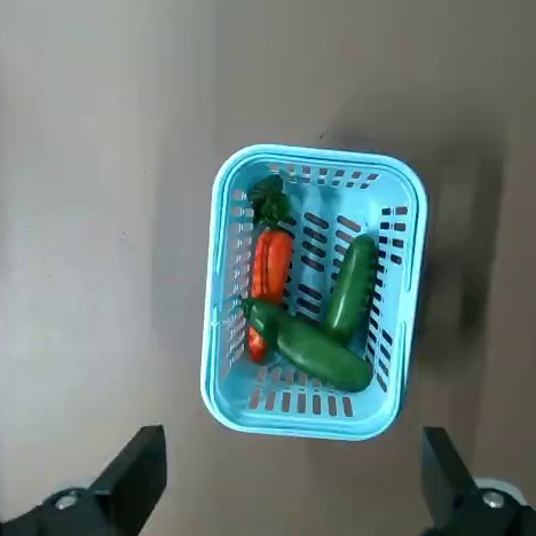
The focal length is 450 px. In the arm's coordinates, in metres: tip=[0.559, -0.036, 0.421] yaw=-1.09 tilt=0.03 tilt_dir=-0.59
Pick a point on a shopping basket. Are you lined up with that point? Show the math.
Shopping basket: pixel (307, 288)
Going straight down, the gripper lands at: (308, 286)
Offset right in the picture ≈ -0.001 m
Offset up in the picture ≈ -0.003 m
Picture right, in the arm's axes = (cos(yaw), sin(yaw)) = (cos(-1.09), sin(-1.09)) = (0.462, -0.887)
Picture up, in the arm's axes = (-sin(yaw), cos(yaw)) = (0.887, 0.462)
Move = offset right * picture right + offset up * picture up = -0.001 * (0.462, -0.887) + (-0.003) * (0.887, 0.462) = (-0.003, 0.000) m
New position = tip + move = (0.559, -0.036) + (-0.003, 0.000) = (0.556, -0.036) m
Length of the move = sqrt((-0.003)^2 + 0.000^2) = 0.003 m
Lined up (within 0.02 m)? 0.003 < 0.02, so yes
